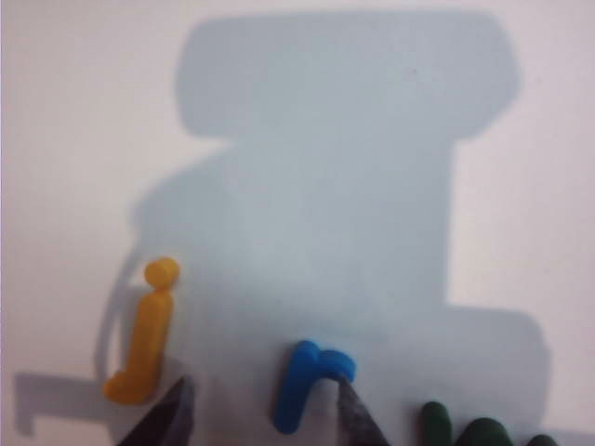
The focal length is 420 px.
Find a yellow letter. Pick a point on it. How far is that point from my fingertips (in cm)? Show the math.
Where the fingertips would meet: at (263, 386), depth ≈ 9.6 cm
Yellow letter: at (149, 334), depth ≈ 11.0 cm
Ahead = object depth − fingertip depth = 11.0 − 9.6 = 1.4 cm
Right of the fingertips ≈ -3.1 cm
Down from the fingertips ≈ -0.8 cm
Total distance = √(ahead² + right² + down²) = √(1.4² + (-3.1)² + (-0.8)²) = 3.5 cm
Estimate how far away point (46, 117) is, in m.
0.115
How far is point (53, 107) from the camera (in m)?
0.115
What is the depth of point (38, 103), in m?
0.115
